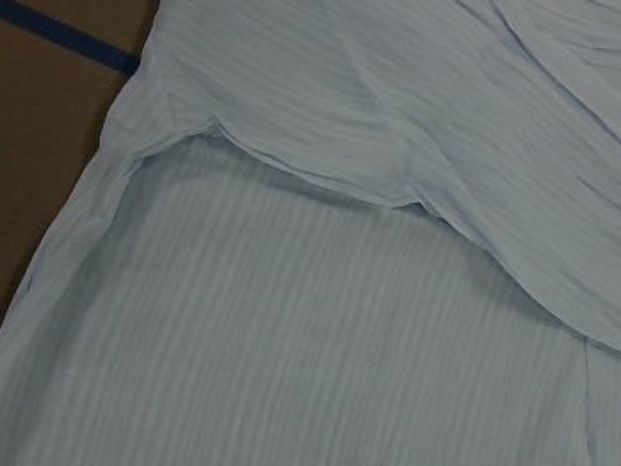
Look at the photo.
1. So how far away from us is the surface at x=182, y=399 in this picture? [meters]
0.333 m.
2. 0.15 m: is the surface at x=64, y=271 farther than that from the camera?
Yes.
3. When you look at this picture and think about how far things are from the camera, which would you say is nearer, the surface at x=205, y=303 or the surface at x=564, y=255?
The surface at x=205, y=303.
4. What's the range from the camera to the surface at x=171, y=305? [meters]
0.343 m.
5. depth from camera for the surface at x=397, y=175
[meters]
0.389 m.
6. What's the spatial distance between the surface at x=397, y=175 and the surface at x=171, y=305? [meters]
0.122 m.
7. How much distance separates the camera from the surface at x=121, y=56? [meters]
0.370 m.
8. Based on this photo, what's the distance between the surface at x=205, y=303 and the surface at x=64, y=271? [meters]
0.056 m.
